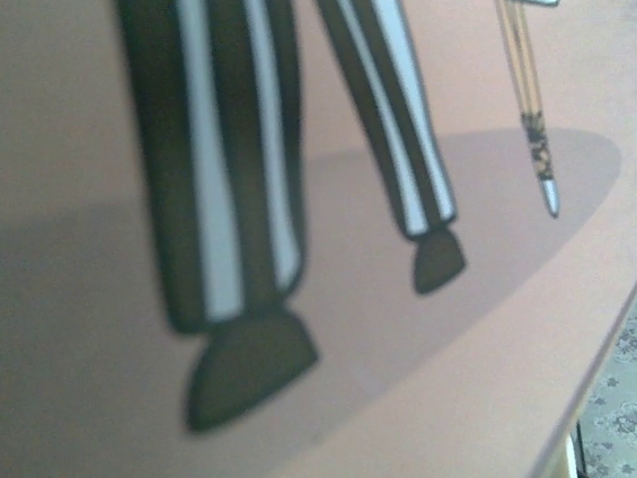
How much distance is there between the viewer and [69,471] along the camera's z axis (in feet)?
0.282

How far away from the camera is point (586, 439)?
0.587 metres

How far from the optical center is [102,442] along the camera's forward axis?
90mm

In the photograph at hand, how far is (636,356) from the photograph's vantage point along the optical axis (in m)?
0.560

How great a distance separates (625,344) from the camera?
566 millimetres

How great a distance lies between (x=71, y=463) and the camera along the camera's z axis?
0.283 feet
